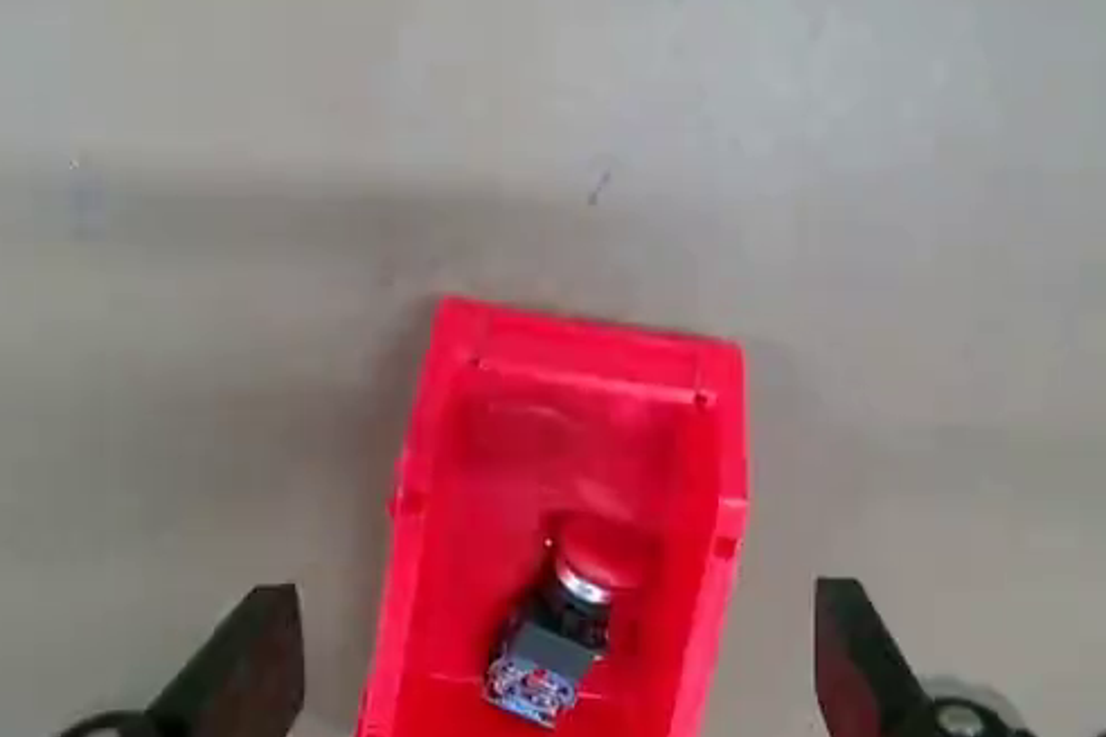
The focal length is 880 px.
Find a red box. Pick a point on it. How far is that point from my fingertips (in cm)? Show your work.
Where the fingertips would meet: at (565, 587), depth: about 15.6 cm
Red box: at (543, 418), depth: about 34.2 cm
Forward = object depth - fingertip depth = 34.2 - 15.6 = 18.6 cm
Right of the fingertips: about -1.9 cm
Down from the fingertips: about -0.1 cm
Total distance = sqrt(forward^2 + right^2 + down^2) = sqrt(18.6^2 + (-1.9)^2 + (-0.1)^2) = 18.7 cm
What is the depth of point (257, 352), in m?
0.341
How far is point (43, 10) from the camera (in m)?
0.315
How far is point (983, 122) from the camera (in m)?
0.342
